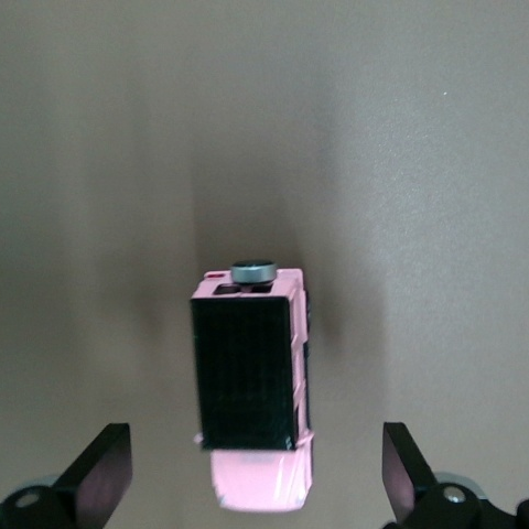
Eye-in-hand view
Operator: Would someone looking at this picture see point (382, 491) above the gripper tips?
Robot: no
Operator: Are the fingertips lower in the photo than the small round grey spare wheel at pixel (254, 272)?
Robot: yes
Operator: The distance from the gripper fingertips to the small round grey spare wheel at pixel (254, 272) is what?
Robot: 65 millimetres
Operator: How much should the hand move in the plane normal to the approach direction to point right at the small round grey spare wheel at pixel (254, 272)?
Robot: left: 3 millimetres, up: 58 millimetres
